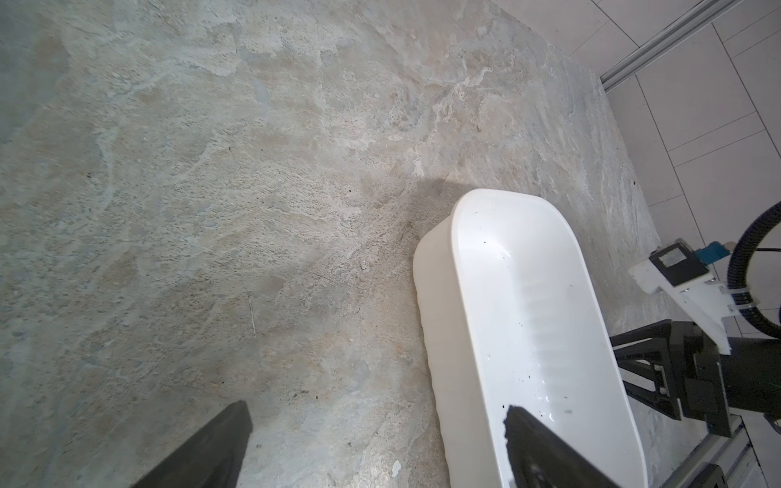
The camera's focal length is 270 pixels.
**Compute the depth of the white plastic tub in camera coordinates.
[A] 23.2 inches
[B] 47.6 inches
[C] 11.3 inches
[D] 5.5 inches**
C

